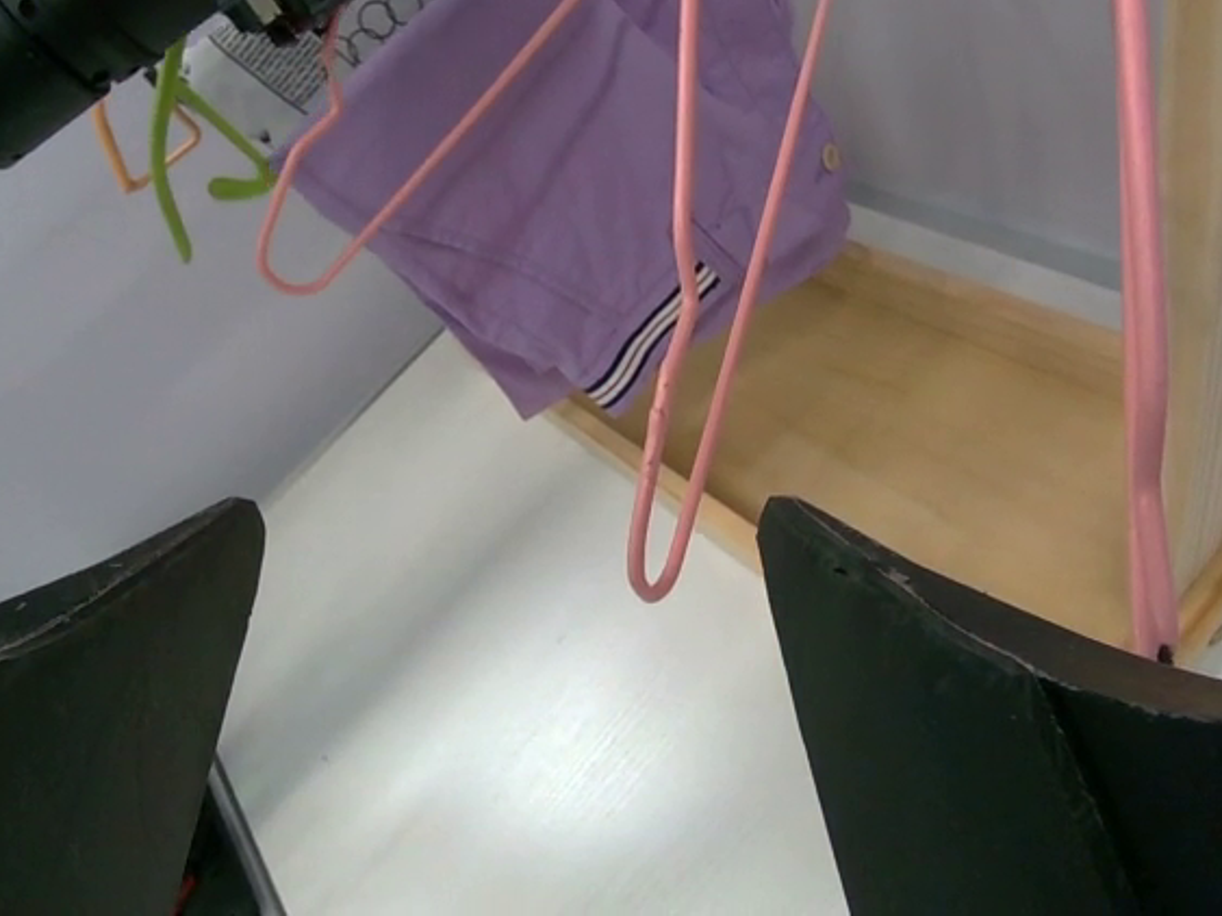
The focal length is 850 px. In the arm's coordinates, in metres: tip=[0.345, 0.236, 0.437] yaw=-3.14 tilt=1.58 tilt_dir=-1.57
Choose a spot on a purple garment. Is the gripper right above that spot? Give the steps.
Purple garment: pixel (537, 248)
Where the gripper would land: (864, 914)
Error right in the picture ≈ -0.062 m
Error up in the picture ≈ 0.273 m
Picture right, in the arm's axes = (cos(yaw), sin(yaw)) = (cos(-3.14), sin(-3.14)) = (-1.000, -0.002)
Picture up, in the arm's axes = (-sin(yaw), cos(yaw)) = (0.002, -1.000)
Move = error right × picture right + error up × picture up = -0.062 × (-1.000, -0.002) + 0.273 × (0.002, -1.000) = (0.063, -0.273) m
Target = tip + move = (0.345, 0.236) + (0.063, -0.273) = (0.408, -0.037) m
Length of the move = √(0.063² + (-0.273)²) = 0.280 m
Lined up (within 0.02 m)? 0.280 ≥ 0.02, so no
